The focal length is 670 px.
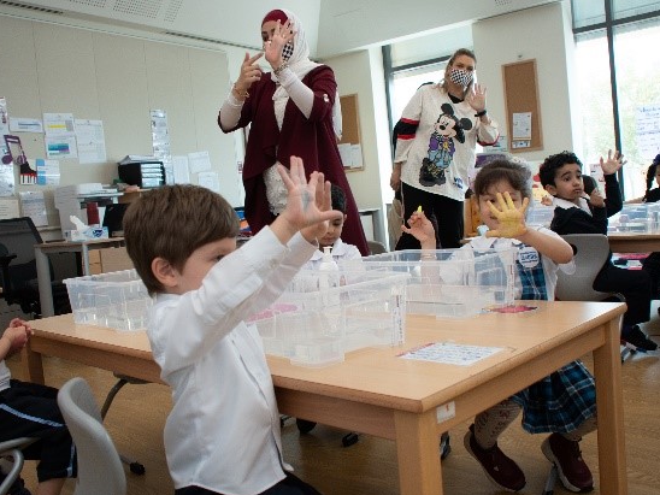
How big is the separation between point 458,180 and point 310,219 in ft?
8.15

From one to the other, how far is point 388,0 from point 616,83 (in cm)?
264

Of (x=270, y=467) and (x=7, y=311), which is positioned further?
(x=7, y=311)

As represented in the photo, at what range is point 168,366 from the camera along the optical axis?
3.88 feet

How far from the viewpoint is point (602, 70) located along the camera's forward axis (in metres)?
7.10

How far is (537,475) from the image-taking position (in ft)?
7.24

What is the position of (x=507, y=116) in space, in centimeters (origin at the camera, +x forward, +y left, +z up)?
(726, -192, 142)

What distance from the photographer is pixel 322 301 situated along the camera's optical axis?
1.42m

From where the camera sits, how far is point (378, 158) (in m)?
8.49

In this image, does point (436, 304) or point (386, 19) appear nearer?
point (436, 304)

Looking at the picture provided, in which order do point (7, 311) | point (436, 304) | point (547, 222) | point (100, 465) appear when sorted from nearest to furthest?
point (100, 465), point (436, 304), point (547, 222), point (7, 311)

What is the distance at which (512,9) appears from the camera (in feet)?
23.1

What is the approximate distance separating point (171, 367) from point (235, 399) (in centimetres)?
14

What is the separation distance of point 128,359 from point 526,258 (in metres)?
1.18

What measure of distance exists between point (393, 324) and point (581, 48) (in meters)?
6.71

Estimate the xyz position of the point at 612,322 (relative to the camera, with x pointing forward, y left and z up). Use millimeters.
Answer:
(1615, -679, -179)

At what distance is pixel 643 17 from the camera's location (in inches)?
268

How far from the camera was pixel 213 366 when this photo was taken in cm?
125

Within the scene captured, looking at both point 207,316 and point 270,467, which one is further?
point 270,467

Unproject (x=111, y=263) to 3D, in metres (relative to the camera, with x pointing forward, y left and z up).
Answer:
(5.30, 1.72, -0.12)

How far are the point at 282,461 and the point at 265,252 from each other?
477 mm

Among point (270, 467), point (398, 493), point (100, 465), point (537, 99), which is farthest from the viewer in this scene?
point (537, 99)

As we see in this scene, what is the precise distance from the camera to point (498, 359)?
1212mm
